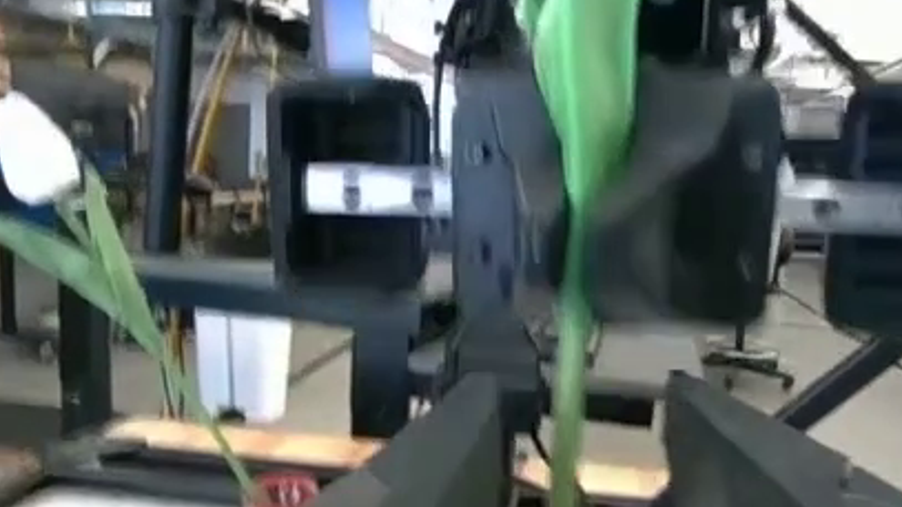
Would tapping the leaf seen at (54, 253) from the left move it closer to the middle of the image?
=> yes
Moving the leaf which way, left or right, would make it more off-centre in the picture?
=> left
